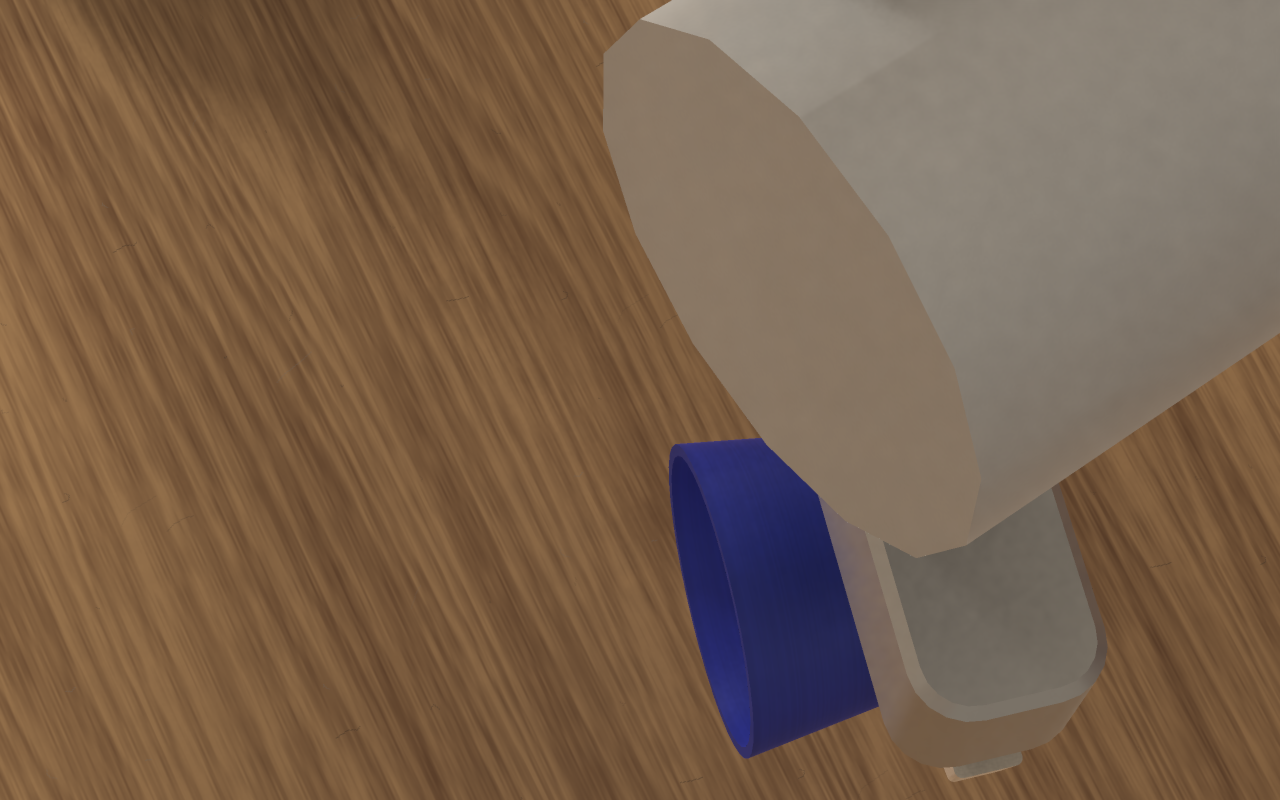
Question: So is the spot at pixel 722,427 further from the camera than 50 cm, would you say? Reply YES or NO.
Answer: YES

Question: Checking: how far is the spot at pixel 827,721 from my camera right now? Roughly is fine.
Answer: 79 cm

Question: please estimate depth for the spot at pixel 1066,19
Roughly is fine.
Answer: 51 cm

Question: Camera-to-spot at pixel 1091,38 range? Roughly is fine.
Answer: 51 cm

